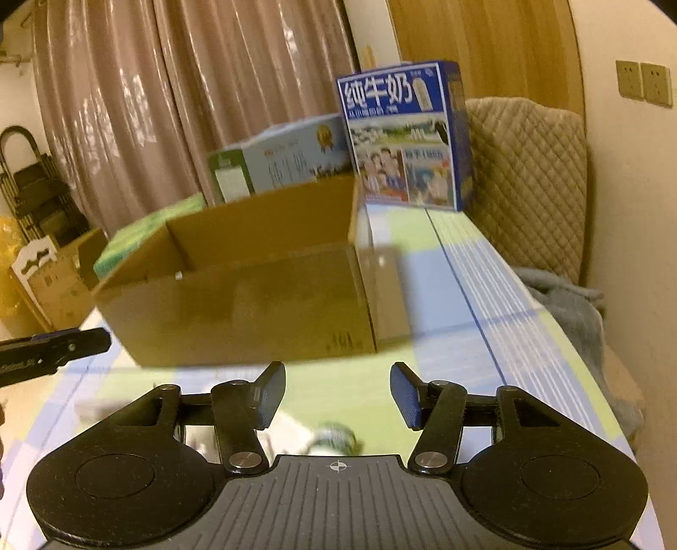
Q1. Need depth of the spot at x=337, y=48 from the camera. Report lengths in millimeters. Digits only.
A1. 1105

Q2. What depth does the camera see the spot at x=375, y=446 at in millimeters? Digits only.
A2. 233

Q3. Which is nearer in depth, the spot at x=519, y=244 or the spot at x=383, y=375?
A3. spot at x=383, y=375

